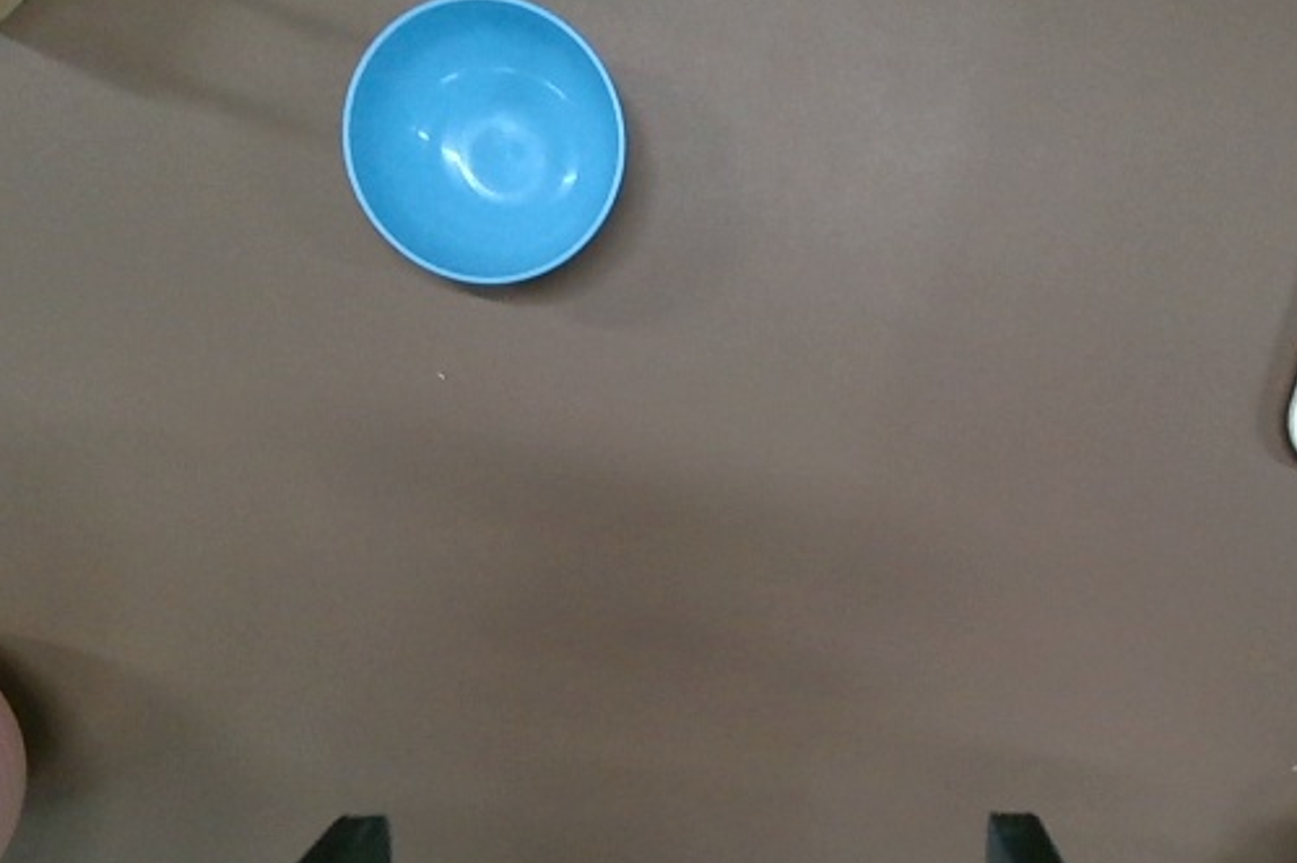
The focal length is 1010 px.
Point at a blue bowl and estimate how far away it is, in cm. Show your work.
Location: (484, 131)
Opposite edges: (438, 2), (529, 275)
Size in pixels = √((529 - 438)² + (275 - 2)²) = 288 px
Actual size ≈ 13.3 cm
Depth = focal length × actual size / size in pixels = 1010 × 13.3 / 288 = 46.6 cm
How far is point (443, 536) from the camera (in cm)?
56.5
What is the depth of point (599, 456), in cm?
55.9
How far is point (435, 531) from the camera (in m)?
0.565
